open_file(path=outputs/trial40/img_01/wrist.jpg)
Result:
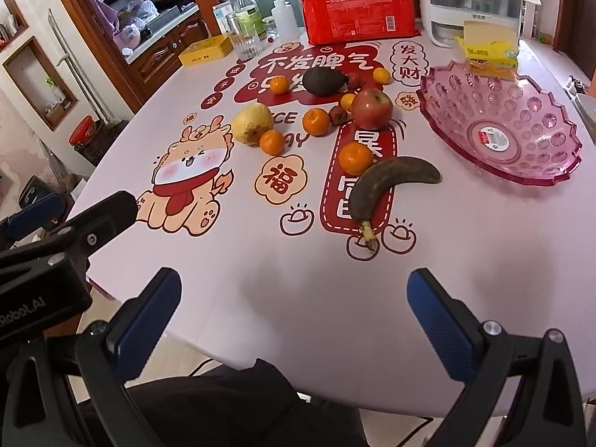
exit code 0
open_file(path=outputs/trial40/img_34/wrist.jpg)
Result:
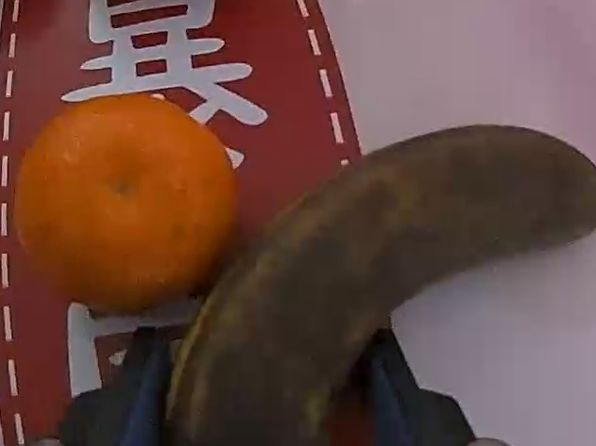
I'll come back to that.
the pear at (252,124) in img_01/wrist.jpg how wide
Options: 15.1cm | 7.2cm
7.2cm

